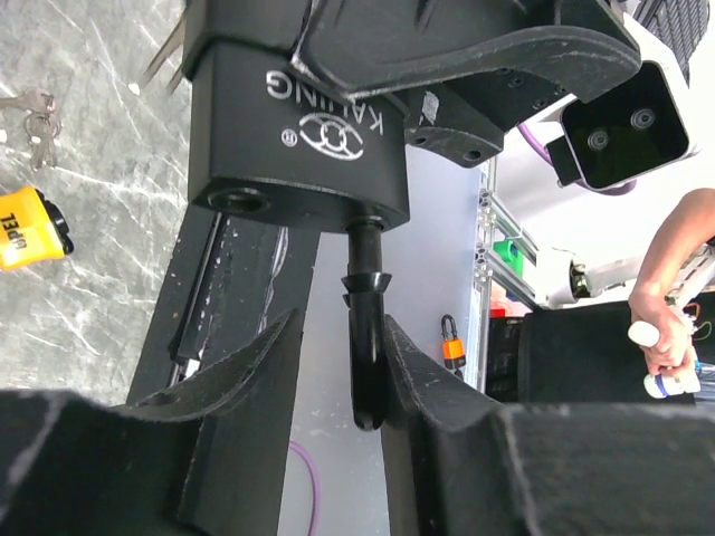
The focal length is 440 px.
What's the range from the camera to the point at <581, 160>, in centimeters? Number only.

19.6

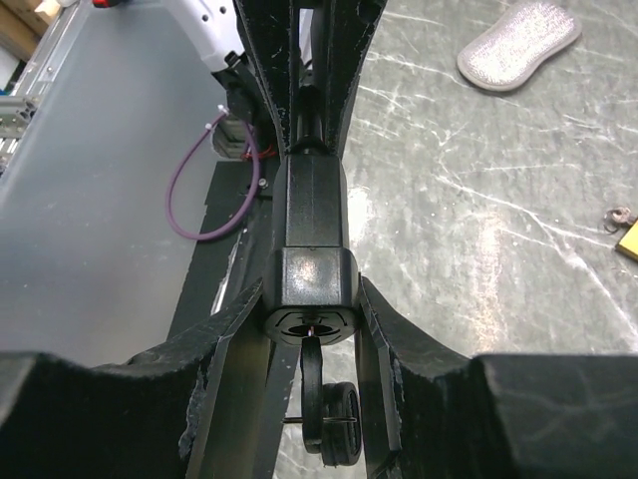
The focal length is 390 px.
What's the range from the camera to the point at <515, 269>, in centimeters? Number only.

39.7

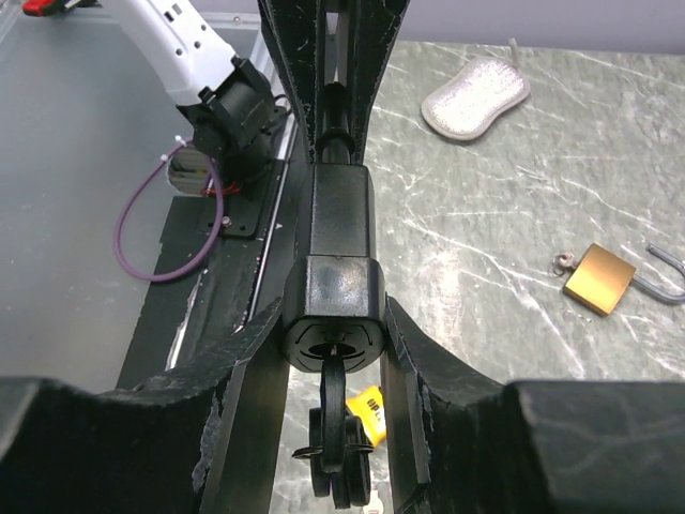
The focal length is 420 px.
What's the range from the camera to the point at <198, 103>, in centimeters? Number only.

39.5

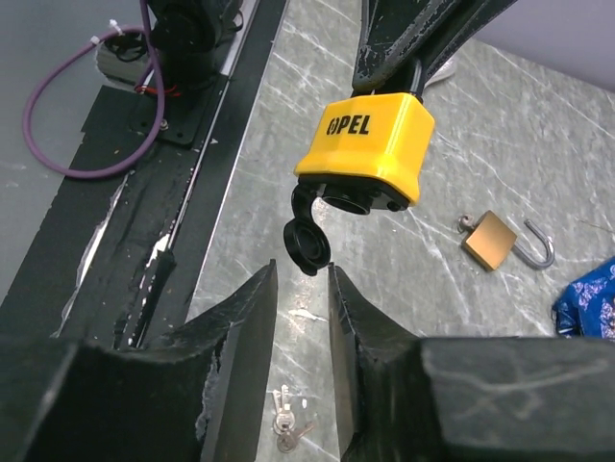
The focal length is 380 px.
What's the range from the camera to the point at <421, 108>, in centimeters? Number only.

13.3

